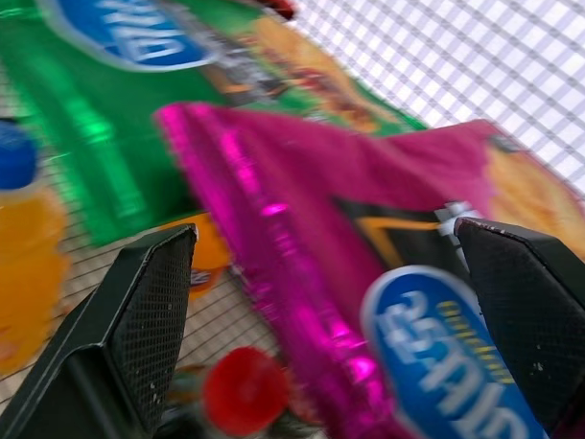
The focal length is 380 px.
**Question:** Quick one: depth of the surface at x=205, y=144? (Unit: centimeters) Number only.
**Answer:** 9.0

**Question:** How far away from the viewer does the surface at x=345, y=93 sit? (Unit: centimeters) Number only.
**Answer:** 19.9

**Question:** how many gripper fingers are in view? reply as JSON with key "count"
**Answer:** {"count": 2}

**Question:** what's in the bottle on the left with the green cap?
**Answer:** the cap is blue, not green; the contents look orange

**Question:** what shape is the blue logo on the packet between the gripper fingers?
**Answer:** oval with a white border

